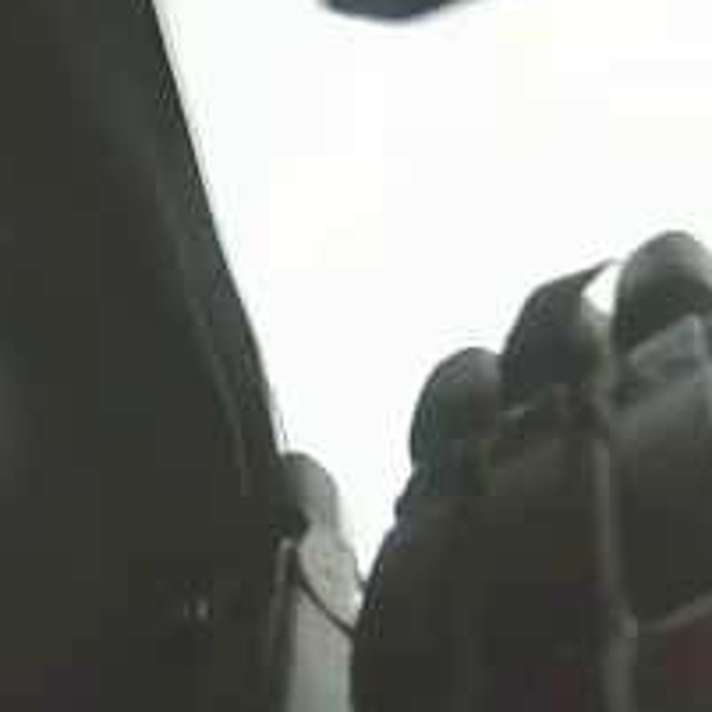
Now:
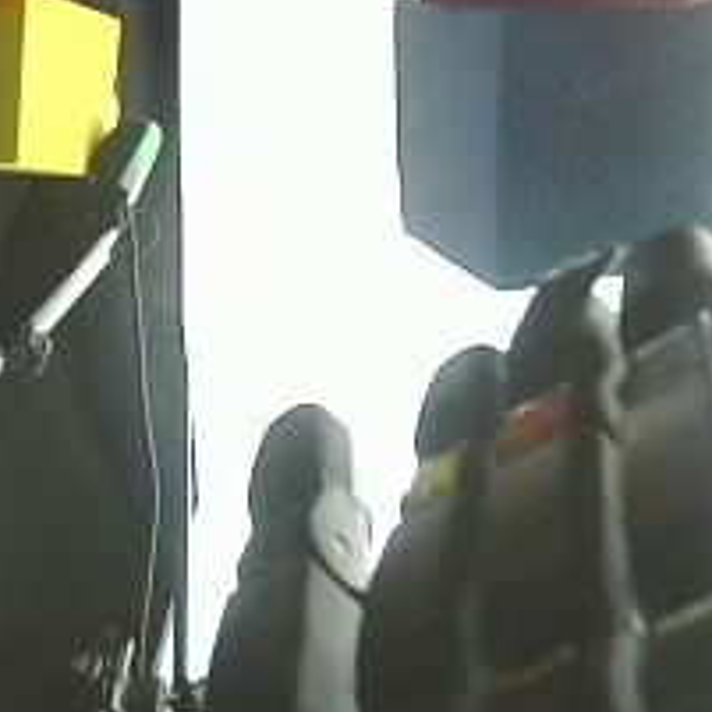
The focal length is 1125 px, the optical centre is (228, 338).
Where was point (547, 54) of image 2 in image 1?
out of view
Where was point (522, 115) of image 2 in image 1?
out of view
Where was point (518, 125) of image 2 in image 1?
out of view
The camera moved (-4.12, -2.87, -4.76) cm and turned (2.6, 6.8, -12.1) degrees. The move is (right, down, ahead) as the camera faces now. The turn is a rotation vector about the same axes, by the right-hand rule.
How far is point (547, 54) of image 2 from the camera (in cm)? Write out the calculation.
Same point in image 1: out of view, so can't triangulate
Depth ≈ 22.5 cm
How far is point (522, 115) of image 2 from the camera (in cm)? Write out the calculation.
Same point in image 1: out of view, so can't triangulate
Depth ≈ 22.8 cm
